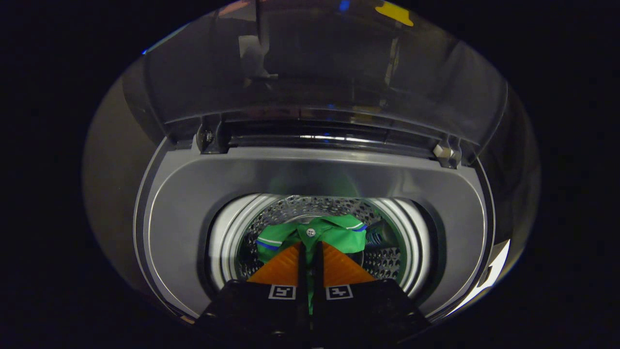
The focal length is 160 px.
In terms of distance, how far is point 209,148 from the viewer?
118 millimetres

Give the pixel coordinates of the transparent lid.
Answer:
[315,72]

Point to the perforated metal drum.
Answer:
(387,257)

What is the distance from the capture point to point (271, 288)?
0.065 metres

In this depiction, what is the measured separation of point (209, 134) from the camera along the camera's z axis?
0.386ft

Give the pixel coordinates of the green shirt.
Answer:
(334, 233)

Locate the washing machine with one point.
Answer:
(184, 203)
